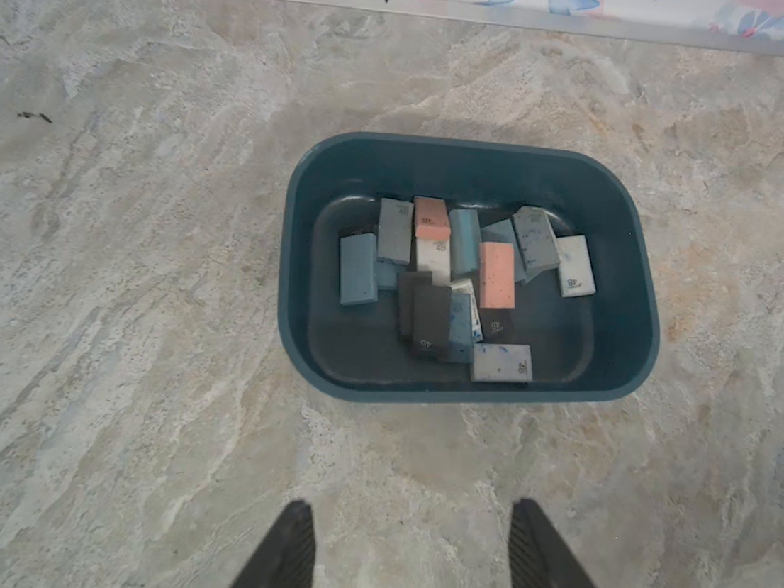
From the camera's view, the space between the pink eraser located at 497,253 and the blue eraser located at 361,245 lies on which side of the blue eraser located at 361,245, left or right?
right
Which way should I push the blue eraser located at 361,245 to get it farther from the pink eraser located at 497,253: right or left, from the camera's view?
left
